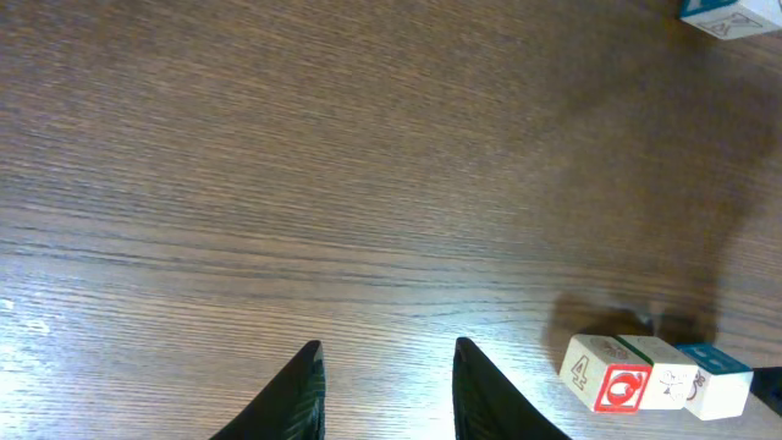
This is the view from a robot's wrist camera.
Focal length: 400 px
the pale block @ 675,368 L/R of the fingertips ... right
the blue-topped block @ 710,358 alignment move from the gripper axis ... right 7.6 inches and down 4.2 inches
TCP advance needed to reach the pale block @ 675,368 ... 3.4 inches
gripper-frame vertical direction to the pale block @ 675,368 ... down
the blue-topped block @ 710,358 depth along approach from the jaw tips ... 4.2 inches
